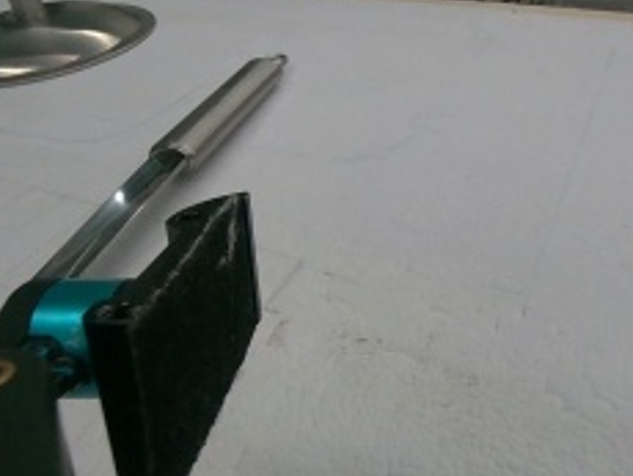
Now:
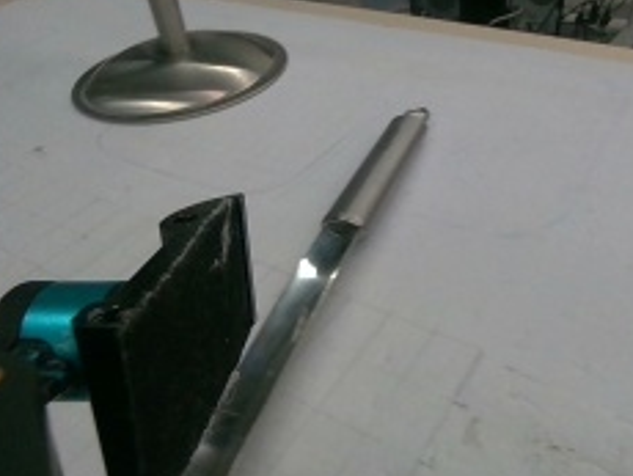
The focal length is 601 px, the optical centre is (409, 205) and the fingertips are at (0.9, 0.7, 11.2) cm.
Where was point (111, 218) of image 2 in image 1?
out of view
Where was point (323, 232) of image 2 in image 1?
[148, 162]
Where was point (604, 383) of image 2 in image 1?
[424, 279]
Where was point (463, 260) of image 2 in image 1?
[299, 182]
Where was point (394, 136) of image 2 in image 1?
[244, 77]
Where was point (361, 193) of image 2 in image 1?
[197, 126]
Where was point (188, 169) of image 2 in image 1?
[28, 125]
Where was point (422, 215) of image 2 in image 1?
[265, 147]
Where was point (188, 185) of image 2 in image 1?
[26, 139]
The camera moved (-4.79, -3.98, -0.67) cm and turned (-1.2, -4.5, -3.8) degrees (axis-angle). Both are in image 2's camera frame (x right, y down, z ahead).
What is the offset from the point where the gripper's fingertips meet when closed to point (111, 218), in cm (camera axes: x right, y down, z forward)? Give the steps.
Same point in image 1: out of view, so can't triangulate
Depth ≈ 29.3 cm
Right of the camera = (x - centre x) × depth / focal length = (111 - 409) × 29.3 / 601 = -14.5 cm
Down from the camera = (y - centre y) × depth / focal length = (218 - 205) × 29.3 / 601 = 0.6 cm
From the fingertips = (right, down, depth) - fingertips = (-14.5, 0.6, 29.3) - (0.9, 0.7, 11.2) = (-15.4, -0.1, 18.1) cm
If I closed now, would that point be between the fingertips? no
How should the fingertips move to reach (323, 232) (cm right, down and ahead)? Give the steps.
Same point in image 1: (148, 162)
Lens distortion: small
Corrected for the turn = (148, 162) rotated by (1.2, 4.5, 3.8) degrees = (206, 136)
Disparity in x = 206 - 323 = -117 px
Pixels from centre = 206 - 409 = -203 px
Depth = (focal length × move right - pixels from centre × move ahead) / disparity = (601 × (-4.79) - (-203) × (-0.67)) / (-117) = (-2878.79 - 136.01) / (-117) = -3014.8 / (-117) = 25.8 cm
Right of the camera = (x - centre x) × depth / focal length = (323 - 409) × 25.8 / 601 = -3.7 cm
Down from the camera = (y - centre y) × depth / focal length = (232 - 205) × 25.8 / 601 = 1.2 cm
From the fingertips = (right, down, depth) - fingertips = (-3.7, 1.2, 25.8) - (0.9, 0.7, 11.2) = (-4.6, 0.5, 14.6) cm
If I closed now, would that point be between the fingertips? no
